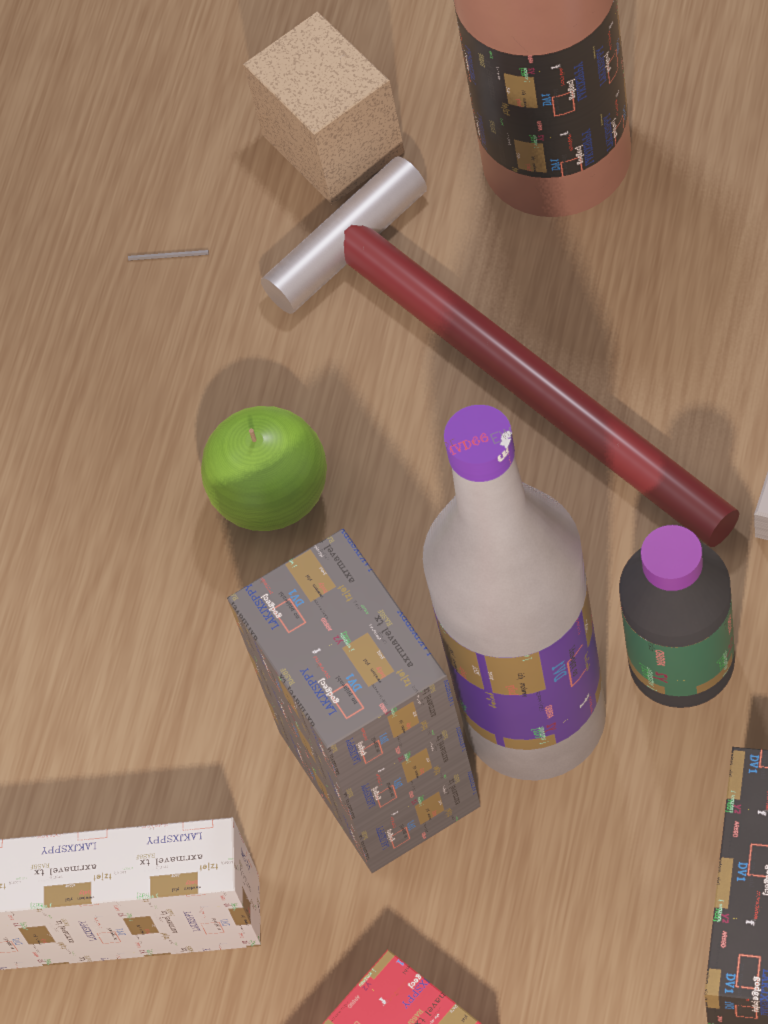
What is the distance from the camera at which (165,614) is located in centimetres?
164.1

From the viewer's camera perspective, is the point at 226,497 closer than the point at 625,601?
No

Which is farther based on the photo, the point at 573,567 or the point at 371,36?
the point at 371,36

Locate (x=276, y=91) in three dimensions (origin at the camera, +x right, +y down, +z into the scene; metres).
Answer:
(-0.062, -0.241, 1.710)

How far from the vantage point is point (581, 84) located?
162.9 centimetres

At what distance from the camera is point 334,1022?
4.716 feet

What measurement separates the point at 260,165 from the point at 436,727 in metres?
0.456

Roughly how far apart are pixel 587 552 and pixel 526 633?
0.715ft

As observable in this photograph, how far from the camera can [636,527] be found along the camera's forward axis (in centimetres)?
162.9

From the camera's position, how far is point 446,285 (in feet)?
5.641

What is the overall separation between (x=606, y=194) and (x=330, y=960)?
485 mm

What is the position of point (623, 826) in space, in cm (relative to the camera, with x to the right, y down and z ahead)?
(12.4, 16.3, 154.8)

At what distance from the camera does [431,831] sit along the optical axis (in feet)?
5.093

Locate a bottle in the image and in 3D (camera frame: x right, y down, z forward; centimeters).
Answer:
(513, 609), at (6.1, 4.6, 139.8)

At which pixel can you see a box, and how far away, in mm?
(324, 107), 1701 mm

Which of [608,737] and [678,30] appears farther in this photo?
[678,30]

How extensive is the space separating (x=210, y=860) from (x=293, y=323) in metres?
0.372

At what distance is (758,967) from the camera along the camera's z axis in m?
1.428

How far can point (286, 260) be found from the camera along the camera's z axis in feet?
5.617
